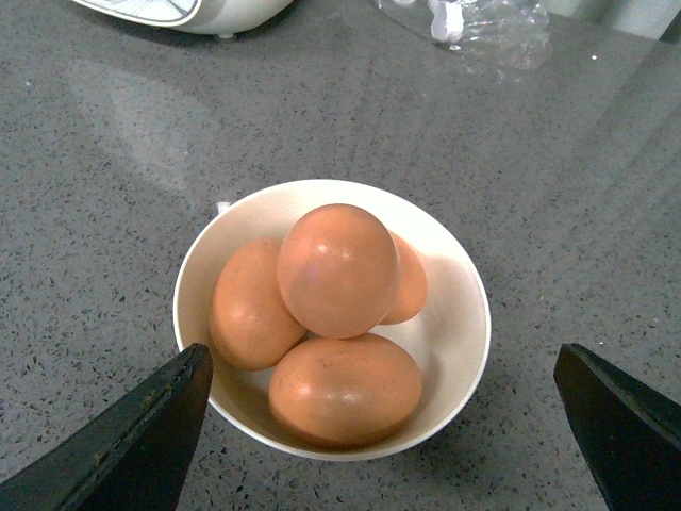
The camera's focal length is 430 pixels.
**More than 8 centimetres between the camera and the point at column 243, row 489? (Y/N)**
Y

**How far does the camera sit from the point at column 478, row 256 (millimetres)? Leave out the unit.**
239

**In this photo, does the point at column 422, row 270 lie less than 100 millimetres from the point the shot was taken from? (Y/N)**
N

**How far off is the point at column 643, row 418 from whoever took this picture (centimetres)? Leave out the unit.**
7.5

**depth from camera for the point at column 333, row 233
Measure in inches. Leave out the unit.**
5.0

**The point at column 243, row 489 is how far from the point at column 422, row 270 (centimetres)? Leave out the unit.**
11.2

